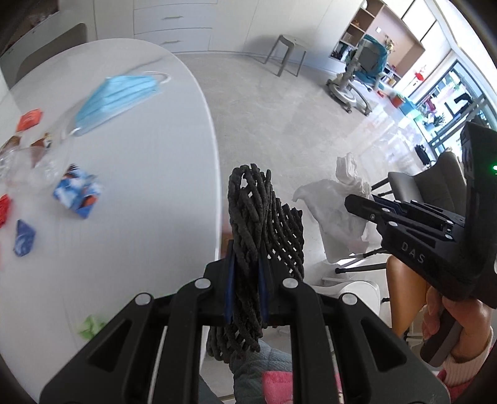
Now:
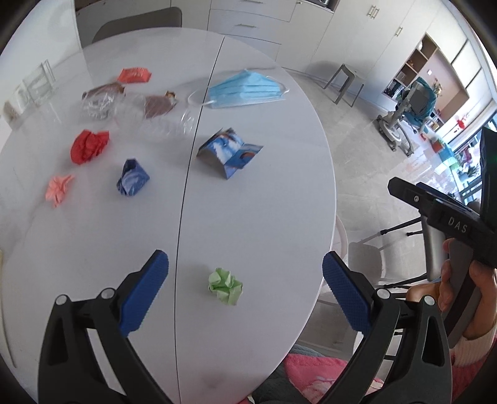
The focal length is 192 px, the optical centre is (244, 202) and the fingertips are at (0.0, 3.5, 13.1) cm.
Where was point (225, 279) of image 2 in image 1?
[93, 326]
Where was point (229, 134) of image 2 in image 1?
[70, 172]
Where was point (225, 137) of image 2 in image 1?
[67, 177]
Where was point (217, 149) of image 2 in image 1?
[60, 194]
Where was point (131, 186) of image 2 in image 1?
[21, 247]
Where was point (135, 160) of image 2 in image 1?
[20, 220]
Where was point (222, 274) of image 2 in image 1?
[91, 322]
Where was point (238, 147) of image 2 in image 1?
[82, 183]
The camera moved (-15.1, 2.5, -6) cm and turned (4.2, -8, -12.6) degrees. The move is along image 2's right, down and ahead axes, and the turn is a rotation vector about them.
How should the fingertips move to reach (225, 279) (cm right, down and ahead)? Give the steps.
Same point in image 1: (93, 326)
Lens distortion: too large to triangulate
Depth ≈ 19.3 cm
Right of the camera ≈ -2.1 cm
Down from the camera ≈ 8.2 cm
From the fingertips = (right, down, depth) - fingertips = (-2.1, 8.2, 19.3) - (0.0, 3.5, 13.1) = (-2.1, 4.7, 6.2) cm
If I closed now, would that point be between the fingertips? no
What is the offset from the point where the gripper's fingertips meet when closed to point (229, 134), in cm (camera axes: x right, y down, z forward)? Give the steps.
Same point in image 1: (70, 172)
Lens distortion: too large to triangulate
Depth ≈ 24.4 cm
Right of the camera ≈ -2.1 cm
Down from the camera ≈ -9.1 cm
From the fingertips = (right, down, depth) - fingertips = (-2.1, -9.1, 24.4) - (0.0, 3.5, 13.1) = (-2.1, -12.6, 11.3) cm
If I closed now, would that point be between the fingertips? no
